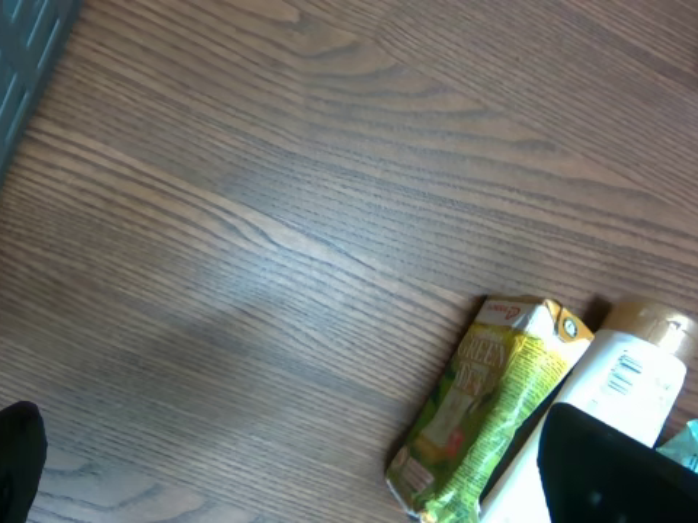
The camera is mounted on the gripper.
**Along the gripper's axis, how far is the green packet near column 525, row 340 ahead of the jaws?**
13.0 cm.

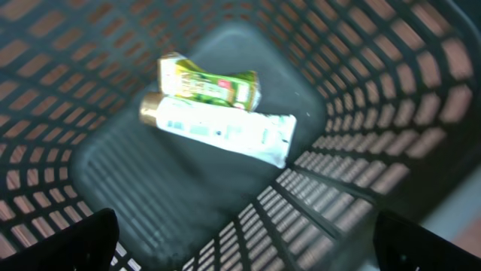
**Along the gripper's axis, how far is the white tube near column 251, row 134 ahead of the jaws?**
23.1 cm.

